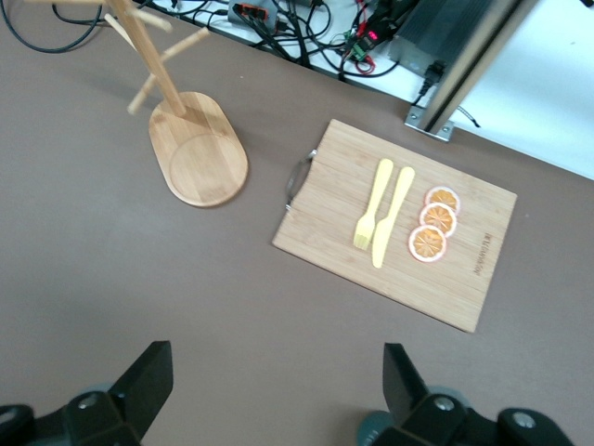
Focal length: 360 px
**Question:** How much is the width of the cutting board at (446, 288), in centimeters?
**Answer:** Approx. 32.3 centimeters.

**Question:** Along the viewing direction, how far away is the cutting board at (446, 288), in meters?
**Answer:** Approx. 0.545 meters.

